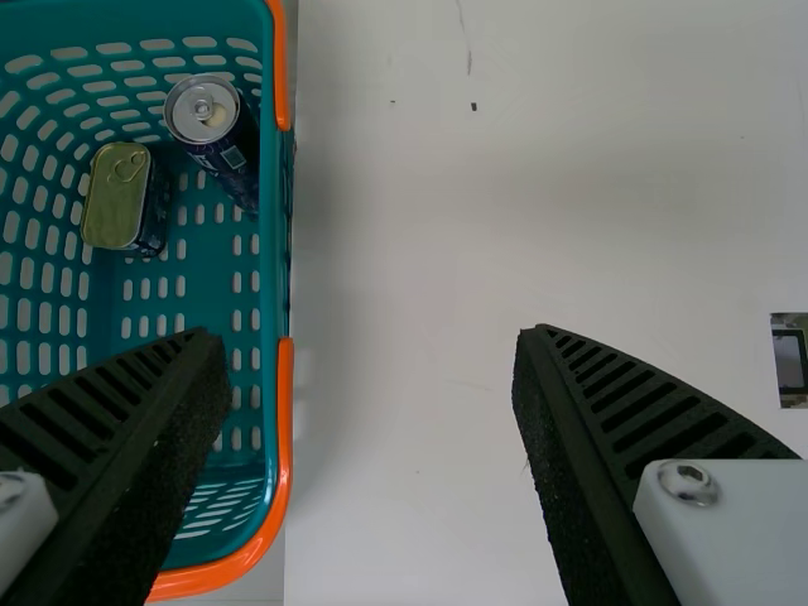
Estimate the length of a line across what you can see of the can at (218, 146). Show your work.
Real size: about 5.3 cm
Opposite edges: (199, 165), (252, 115)
Size in the image = sqrt((252 - 199)^2 + (165 - 115)^2) = 73 px
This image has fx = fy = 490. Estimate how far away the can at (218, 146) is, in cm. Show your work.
Depth = focal length * real size / size in the image = 490 * 5.3 / 73 = 35.6 cm
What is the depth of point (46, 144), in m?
0.416
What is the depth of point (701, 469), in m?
0.067
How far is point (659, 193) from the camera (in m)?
0.333
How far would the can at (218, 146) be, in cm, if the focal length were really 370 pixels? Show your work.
Depth = focal length * real size / size in the image = 370 * 5.3 / 73 = 26.9 cm
